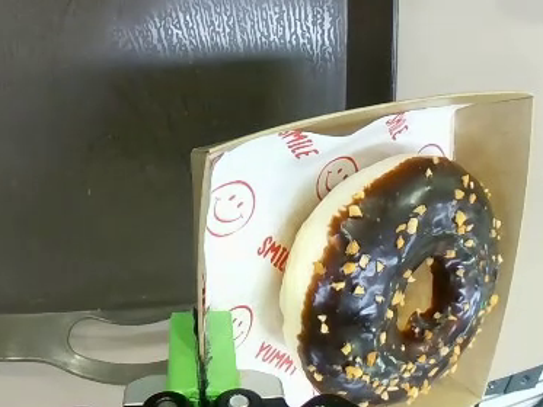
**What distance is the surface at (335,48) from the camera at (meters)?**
0.282 m.

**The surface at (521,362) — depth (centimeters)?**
42.1 cm.

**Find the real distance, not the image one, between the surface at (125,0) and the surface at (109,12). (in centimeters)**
1.0 cm.

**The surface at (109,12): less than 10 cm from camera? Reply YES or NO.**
NO.

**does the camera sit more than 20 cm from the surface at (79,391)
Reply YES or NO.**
YES.

